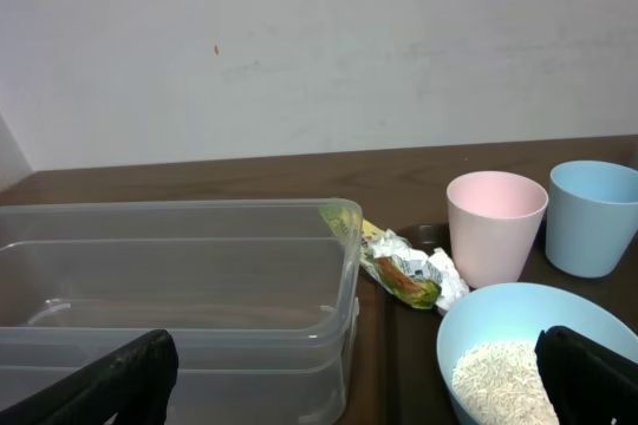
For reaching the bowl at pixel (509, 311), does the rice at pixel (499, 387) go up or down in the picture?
up
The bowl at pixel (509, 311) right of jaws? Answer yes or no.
yes
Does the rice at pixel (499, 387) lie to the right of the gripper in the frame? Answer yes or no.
yes
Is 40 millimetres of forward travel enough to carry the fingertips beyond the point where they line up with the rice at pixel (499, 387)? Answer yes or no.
no
